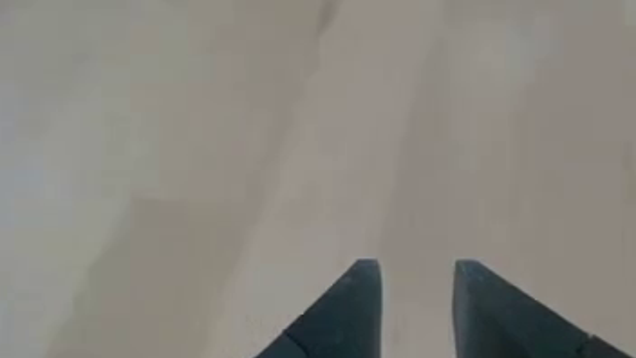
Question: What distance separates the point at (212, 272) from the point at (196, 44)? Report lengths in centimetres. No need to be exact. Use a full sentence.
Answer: Measured point to point, the point at (212, 272) and the point at (196, 44) are 12 centimeters apart.

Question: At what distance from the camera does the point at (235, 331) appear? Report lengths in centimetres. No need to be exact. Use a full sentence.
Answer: The point at (235, 331) appears at a camera distance of 20 centimeters.

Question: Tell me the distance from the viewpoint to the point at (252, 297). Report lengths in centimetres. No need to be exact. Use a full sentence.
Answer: The distance from the camera to the point at (252, 297) is 21 centimeters.

